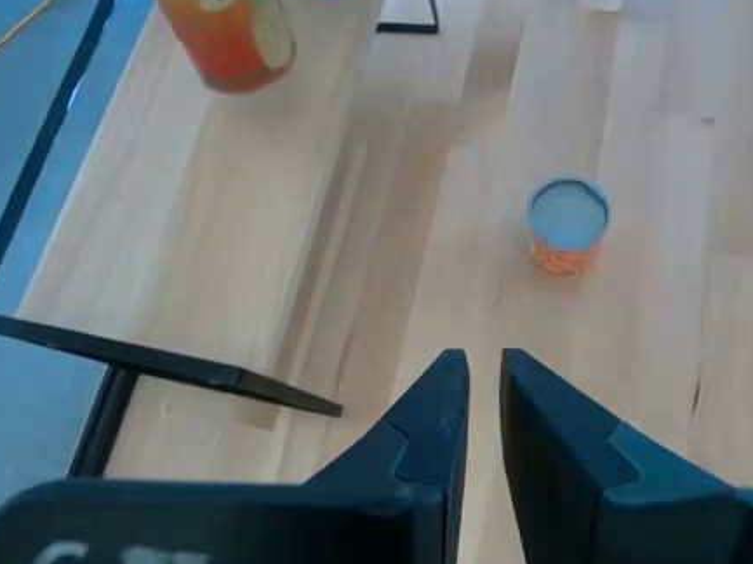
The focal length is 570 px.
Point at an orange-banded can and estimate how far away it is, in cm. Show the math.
Position in the image: (566, 228)
Opposite edges: (568, 178), (568, 274)
Size in the image = 274 - 178 = 96 px
Real size ≈ 7.9 cm
Depth = focal length * real size / size in the image = 570 * 7.9 / 96 = 46.9 cm
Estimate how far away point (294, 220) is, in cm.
37.4
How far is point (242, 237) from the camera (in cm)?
37.6
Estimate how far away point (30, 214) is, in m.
1.753
